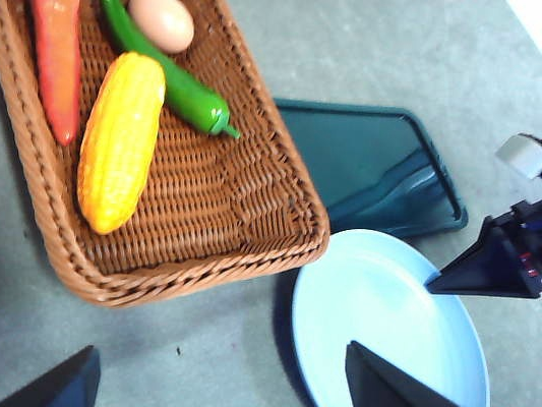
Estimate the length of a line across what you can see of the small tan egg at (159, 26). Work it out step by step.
Real size ≈ 4.6 cm
Edge pixels: (140, 26), (193, 26)
Apparent size = 193 - 140 = 53 px
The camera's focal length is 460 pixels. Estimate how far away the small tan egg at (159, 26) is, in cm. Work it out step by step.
Distance = focal length × real size / apparent size = 460 × 4.6 / 53 = 39.9 cm
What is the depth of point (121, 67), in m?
0.323
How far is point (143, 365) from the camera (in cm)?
30.0
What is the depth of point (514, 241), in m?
0.369
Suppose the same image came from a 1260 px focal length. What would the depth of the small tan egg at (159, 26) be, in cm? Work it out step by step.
Distance = focal length × real size / apparent size = 1260 × 4.6 / 53 = 109.4 cm
